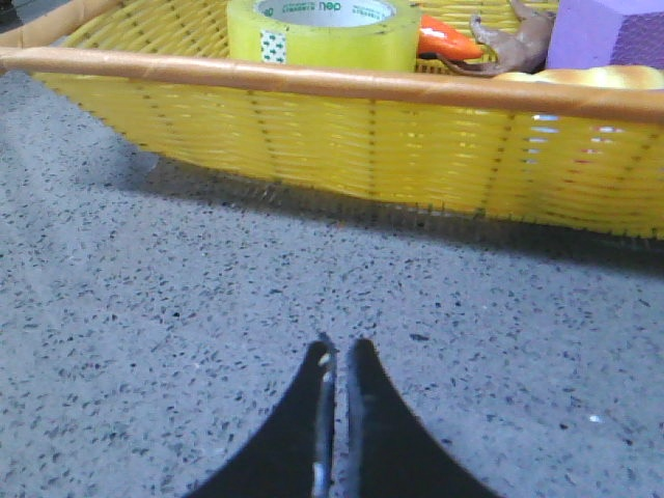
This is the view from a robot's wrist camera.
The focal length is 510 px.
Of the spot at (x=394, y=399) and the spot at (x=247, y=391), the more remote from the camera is the spot at (x=247, y=391).
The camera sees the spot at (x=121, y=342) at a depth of seven inches.
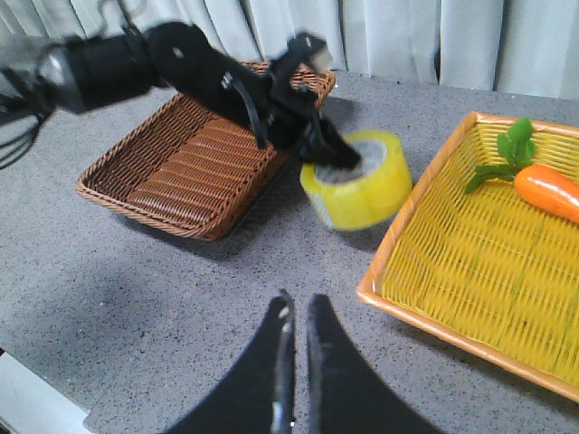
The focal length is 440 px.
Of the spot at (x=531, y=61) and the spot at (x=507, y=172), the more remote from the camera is the spot at (x=531, y=61).
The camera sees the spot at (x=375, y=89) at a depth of twenty-eight inches.
